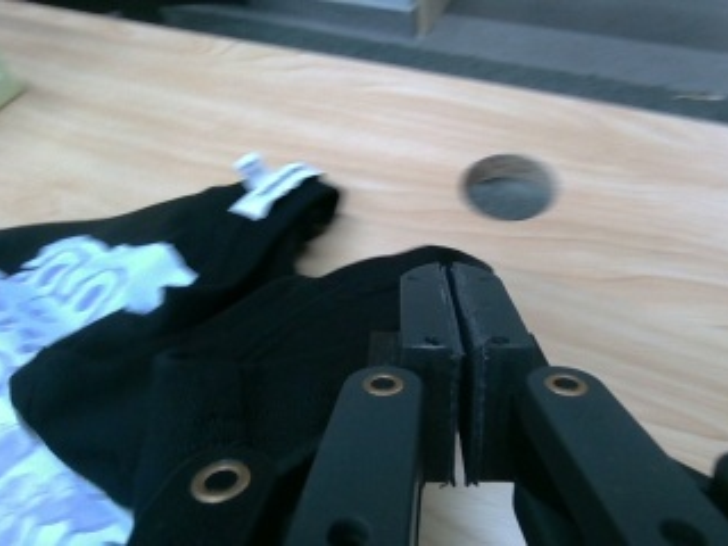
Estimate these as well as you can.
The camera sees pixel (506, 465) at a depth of 7.8 centimeters.
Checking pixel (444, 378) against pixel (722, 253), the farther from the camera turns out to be pixel (722, 253).
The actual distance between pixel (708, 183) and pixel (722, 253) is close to 4.6 centimeters.
